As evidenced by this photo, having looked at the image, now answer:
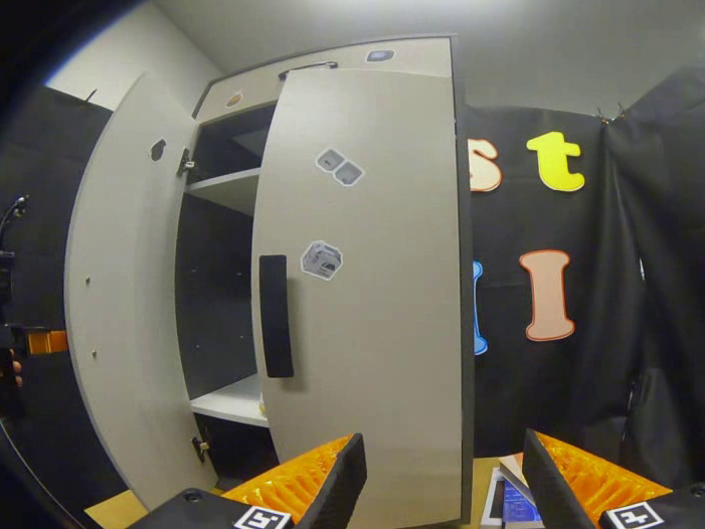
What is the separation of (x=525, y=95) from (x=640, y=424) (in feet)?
4.813

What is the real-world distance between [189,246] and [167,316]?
15.3 cm

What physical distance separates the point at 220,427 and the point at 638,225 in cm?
132.9

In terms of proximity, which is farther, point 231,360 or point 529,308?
point 529,308

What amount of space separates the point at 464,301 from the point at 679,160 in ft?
2.701

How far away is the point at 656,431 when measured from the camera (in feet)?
1.743

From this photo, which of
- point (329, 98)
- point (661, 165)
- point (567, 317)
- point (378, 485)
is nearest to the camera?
point (378, 485)

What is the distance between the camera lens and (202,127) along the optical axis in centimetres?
54.4

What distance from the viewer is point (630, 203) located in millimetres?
775

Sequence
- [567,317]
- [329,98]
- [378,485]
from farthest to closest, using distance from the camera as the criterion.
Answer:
[567,317] > [329,98] > [378,485]

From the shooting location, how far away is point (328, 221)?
41.7 centimetres

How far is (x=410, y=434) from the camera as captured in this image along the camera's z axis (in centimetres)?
37.6

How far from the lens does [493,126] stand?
99.9 cm

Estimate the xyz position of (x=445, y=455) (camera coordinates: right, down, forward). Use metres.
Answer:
(0.114, 0.304, 0.367)

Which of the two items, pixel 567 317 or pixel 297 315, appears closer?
pixel 297 315

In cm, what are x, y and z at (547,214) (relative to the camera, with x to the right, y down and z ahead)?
(62.5, -20.6, 91.0)

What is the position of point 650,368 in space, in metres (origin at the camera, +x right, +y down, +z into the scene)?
(0.936, 0.364, 0.651)

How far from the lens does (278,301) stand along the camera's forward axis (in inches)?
15.38

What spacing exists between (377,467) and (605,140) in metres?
1.380

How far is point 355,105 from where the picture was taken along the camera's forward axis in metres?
0.436

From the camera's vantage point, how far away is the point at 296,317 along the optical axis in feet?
1.333

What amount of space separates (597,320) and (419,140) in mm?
898

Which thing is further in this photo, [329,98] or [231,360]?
[231,360]
